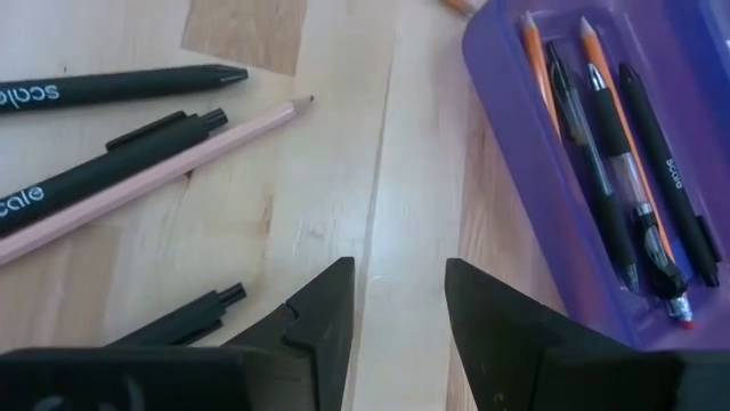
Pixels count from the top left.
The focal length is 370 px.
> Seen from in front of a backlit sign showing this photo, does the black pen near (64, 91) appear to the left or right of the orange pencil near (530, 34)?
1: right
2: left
2
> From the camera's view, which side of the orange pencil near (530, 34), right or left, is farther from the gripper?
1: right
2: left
1
